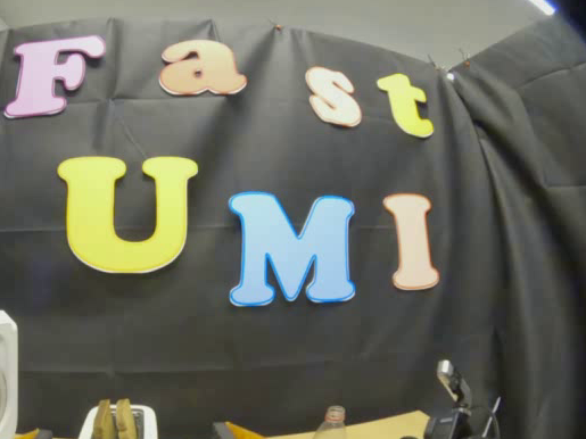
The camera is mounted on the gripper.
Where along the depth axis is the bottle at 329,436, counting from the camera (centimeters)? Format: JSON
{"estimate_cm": 56}

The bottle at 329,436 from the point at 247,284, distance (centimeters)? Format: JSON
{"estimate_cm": 52}

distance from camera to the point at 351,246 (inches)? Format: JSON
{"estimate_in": 44}

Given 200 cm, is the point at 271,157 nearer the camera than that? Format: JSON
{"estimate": true}

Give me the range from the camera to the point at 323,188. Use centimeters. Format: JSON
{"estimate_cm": 111}

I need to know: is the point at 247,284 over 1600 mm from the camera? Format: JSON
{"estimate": false}

